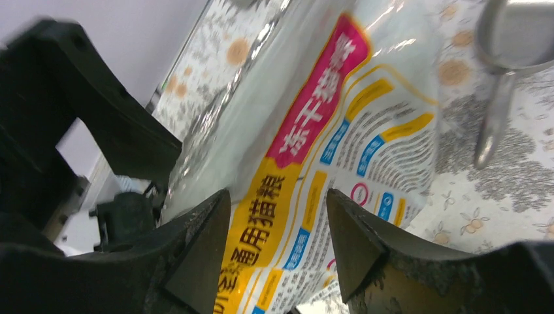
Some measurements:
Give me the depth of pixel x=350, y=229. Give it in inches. About 4.1 inches.
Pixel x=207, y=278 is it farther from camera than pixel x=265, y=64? No.
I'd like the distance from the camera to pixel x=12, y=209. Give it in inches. About 5.5 inches.
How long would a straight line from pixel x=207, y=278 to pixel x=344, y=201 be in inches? About 2.5 inches.
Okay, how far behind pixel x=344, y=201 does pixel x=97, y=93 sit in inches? About 1.1 inches.
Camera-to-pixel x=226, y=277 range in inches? About 6.7 inches.
